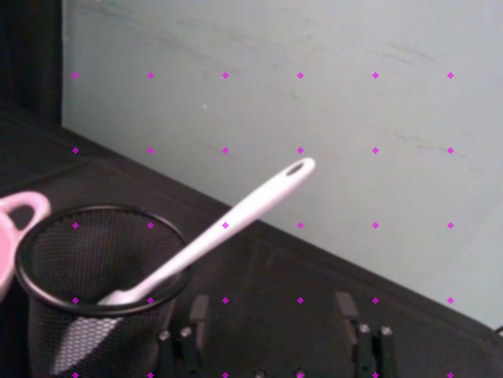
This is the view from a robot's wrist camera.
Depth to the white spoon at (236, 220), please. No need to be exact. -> 16 centimetres
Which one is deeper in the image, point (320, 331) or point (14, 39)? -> point (14, 39)
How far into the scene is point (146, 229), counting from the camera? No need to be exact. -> 21 centimetres
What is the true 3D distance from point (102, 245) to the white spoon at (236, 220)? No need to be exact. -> 10 centimetres
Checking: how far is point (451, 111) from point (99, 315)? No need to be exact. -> 66 centimetres
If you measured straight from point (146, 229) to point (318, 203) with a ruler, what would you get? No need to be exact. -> 56 centimetres
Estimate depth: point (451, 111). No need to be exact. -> 58 centimetres
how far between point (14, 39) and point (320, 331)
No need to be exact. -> 89 centimetres
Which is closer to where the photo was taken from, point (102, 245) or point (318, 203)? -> point (102, 245)
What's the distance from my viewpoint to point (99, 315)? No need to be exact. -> 14 centimetres
